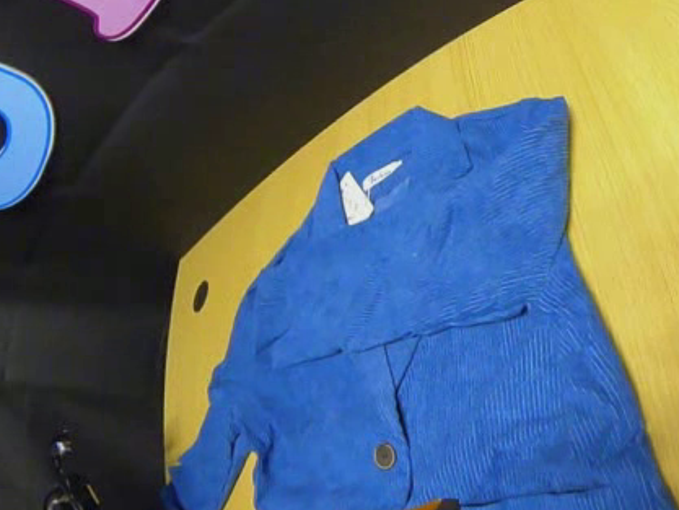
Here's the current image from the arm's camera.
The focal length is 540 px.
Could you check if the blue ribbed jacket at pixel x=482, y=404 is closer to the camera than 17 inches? yes
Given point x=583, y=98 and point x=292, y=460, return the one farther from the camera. Between point x=583, y=98 and point x=292, y=460, the more distant from the lens is point x=292, y=460.
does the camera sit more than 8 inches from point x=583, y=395 yes
